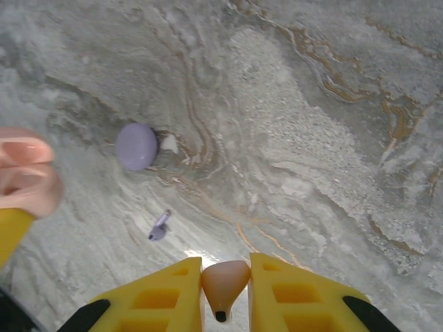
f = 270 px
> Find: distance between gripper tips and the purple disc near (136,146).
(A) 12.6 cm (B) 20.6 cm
(B)
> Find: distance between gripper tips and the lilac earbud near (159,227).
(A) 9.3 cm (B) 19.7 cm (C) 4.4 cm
(B)
